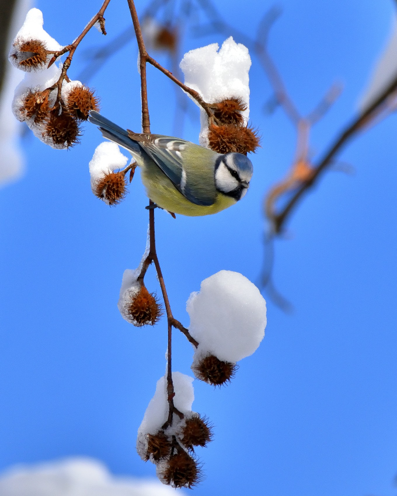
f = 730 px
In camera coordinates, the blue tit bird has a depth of 50.5 centimetres.
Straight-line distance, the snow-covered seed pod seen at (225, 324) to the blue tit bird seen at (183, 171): 13.6 centimetres.
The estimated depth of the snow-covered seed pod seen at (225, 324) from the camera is 41.2 centimetres.
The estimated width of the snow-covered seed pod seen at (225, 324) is 4.4 centimetres.
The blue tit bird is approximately 5.0 centimetres in width.
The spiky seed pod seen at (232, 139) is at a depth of 44.0 centimetres.
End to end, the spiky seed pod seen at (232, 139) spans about 3.1 centimetres.
